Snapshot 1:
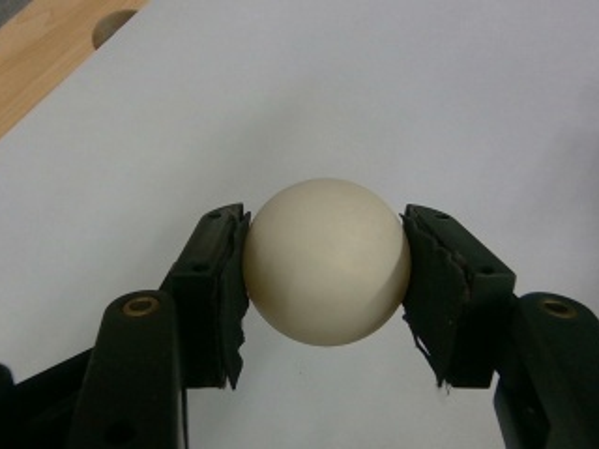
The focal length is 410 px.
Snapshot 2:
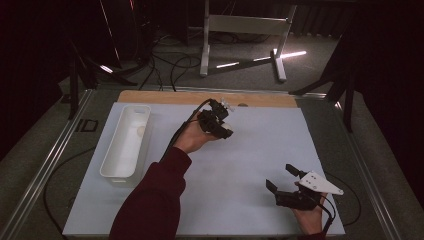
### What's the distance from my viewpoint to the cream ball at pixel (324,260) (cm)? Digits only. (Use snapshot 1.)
8

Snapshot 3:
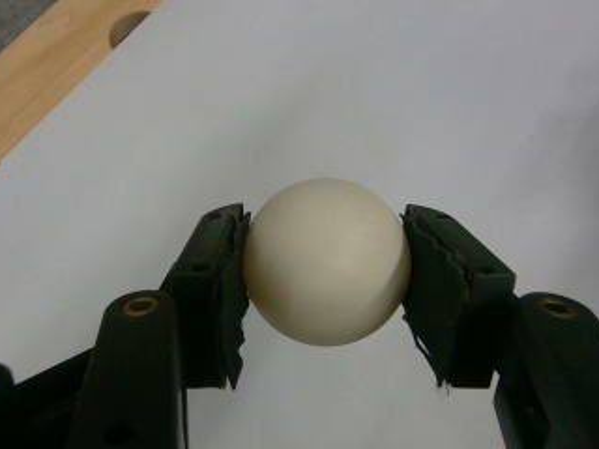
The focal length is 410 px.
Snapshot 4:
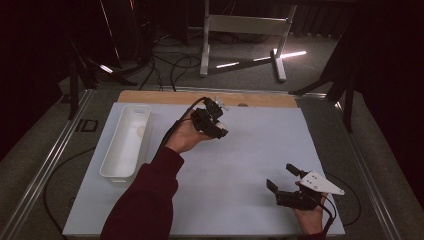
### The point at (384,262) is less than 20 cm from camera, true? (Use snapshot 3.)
Yep

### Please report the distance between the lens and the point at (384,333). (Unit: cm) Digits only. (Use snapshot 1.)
22

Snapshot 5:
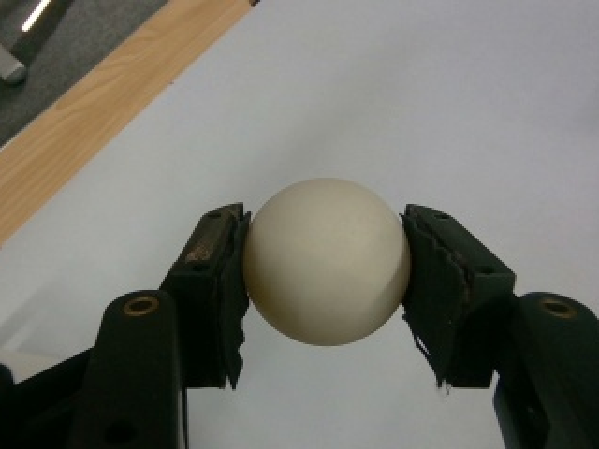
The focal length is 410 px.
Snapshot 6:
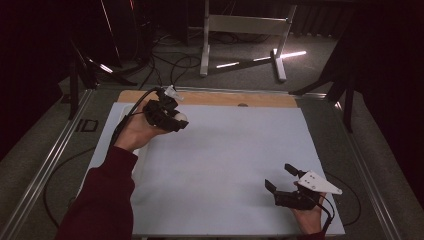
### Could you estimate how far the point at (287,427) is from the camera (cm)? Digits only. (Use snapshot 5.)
26

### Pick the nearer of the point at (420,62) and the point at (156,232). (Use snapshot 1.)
point at (156,232)

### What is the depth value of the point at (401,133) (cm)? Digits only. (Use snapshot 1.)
27

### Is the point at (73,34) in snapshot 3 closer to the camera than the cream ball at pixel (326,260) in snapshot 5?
Nope

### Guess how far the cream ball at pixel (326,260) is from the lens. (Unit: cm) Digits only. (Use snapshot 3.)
9

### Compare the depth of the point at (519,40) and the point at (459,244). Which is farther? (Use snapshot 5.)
point at (519,40)

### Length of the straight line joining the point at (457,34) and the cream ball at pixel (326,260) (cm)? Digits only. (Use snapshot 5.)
36

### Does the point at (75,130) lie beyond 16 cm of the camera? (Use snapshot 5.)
Yep

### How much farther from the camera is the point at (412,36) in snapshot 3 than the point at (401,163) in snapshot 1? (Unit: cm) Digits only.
5

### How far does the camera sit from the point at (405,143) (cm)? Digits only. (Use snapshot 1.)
26

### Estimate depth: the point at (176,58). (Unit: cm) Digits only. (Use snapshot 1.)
28

